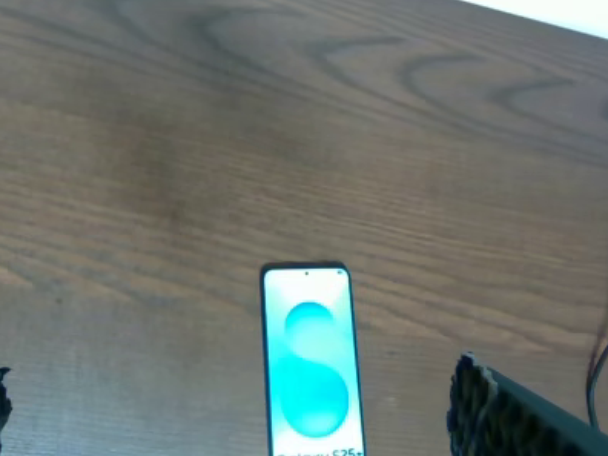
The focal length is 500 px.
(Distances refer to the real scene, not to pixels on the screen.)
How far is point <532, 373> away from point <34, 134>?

about 0.468 m

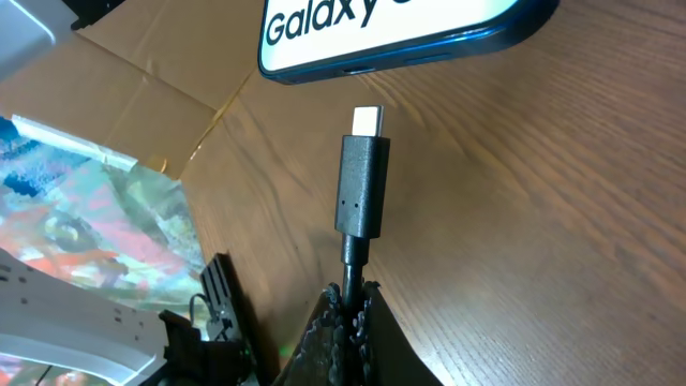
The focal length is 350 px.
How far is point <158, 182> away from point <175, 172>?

about 0.054 m

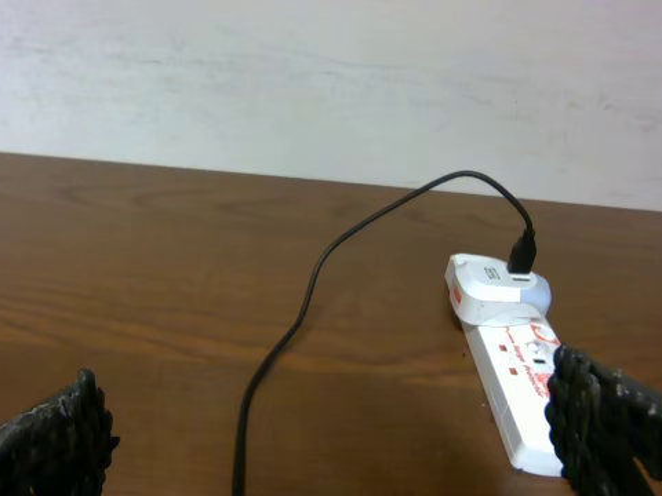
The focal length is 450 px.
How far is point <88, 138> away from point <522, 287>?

about 0.571 m

